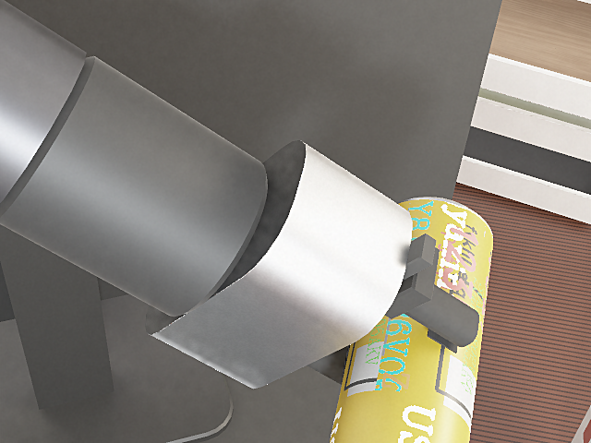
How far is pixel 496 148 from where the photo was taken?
2065mm

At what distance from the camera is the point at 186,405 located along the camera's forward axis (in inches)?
27.76

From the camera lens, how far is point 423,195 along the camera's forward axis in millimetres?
702

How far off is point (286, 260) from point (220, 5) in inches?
9.76

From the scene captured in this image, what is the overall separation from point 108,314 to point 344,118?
268 millimetres

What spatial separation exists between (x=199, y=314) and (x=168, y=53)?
23.0cm

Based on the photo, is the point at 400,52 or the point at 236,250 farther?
the point at 400,52

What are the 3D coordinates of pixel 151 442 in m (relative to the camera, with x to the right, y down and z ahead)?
(-0.103, 0.158, 0.683)

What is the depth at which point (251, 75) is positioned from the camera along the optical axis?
0.57 meters

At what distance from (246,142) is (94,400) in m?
0.24

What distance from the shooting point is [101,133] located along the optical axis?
0.31 m

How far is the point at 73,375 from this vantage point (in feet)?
2.23

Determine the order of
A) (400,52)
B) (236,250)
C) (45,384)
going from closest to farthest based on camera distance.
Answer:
(236,250), (400,52), (45,384)

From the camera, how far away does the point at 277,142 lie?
0.61m

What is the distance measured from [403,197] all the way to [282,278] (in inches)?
15.23

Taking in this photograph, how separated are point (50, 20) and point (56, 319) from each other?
217 millimetres

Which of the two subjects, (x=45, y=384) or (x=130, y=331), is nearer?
(x=45, y=384)

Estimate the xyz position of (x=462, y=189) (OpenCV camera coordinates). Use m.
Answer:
(0.348, -0.067, 1.994)

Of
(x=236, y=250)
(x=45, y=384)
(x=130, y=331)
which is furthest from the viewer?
(x=130, y=331)

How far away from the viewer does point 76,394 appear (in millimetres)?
697

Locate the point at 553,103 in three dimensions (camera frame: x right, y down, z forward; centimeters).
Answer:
(44.5, -20.3, 164.5)

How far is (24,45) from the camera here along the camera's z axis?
30.6 centimetres
